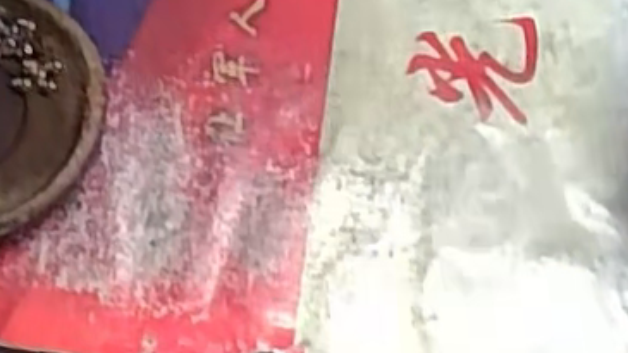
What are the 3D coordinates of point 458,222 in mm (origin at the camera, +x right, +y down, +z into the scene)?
(54, 17, 421)

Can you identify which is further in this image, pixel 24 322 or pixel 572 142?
pixel 572 142

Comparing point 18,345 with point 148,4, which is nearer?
point 18,345

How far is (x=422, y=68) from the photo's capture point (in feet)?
1.461

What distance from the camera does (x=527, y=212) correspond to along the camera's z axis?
424 mm

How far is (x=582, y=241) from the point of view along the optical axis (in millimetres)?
418

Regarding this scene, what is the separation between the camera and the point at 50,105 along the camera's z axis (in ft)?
1.387

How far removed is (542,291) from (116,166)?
6.53 inches

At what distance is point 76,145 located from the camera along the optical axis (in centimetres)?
40.3

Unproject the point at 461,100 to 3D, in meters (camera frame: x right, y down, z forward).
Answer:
(0.058, -0.030, 0.439)

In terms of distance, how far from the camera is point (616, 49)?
1.491 ft

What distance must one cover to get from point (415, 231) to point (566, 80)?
0.296 ft

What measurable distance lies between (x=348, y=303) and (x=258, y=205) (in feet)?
0.164

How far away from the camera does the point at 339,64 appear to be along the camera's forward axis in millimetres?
443

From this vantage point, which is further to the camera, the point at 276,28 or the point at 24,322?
the point at 276,28

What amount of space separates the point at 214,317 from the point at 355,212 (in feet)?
0.220

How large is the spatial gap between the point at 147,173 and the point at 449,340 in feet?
0.423

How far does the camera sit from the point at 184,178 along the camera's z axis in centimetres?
42.0

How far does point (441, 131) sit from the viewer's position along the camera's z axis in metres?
0.433

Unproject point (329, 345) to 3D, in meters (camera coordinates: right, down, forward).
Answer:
(0.005, 0.059, 0.391)

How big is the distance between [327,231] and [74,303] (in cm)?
9.6
